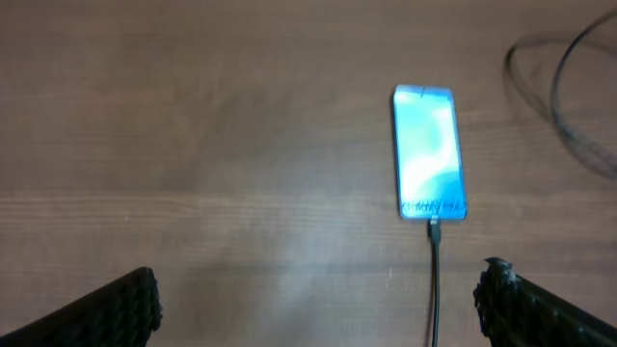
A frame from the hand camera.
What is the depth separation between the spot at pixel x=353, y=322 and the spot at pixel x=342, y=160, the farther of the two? Estimated 51 mm.
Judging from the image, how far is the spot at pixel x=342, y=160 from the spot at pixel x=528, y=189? Roughly 225 mm in a straight line.
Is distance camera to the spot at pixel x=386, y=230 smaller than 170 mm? No.
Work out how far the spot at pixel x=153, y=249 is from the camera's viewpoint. It's about 306 mm away.
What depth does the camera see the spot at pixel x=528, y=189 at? The spot at pixel x=528, y=189 sits about 368 mm away.
